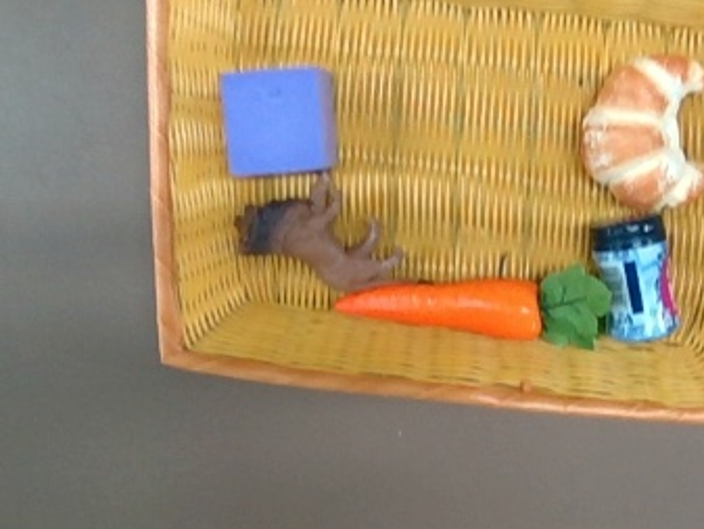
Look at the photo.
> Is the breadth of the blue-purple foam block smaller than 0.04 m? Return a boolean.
False
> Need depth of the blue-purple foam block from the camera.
Approx. 0.489 m
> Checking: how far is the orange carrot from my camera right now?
Approx. 0.540 m
